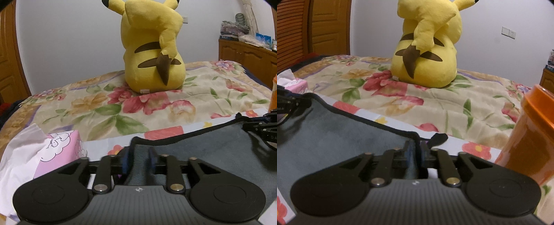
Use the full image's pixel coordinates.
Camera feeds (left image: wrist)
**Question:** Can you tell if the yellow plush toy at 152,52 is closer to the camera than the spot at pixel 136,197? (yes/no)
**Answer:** no

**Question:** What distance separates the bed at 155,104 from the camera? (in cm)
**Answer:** about 37.0 centimetres

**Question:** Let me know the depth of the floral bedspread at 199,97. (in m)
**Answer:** about 0.388 metres

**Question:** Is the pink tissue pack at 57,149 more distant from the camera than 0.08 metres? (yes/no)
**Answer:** yes

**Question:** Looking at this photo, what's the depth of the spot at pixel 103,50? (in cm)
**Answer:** about 118.0 centimetres

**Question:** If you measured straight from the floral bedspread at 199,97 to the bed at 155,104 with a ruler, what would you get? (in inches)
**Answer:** about 6.0 inches

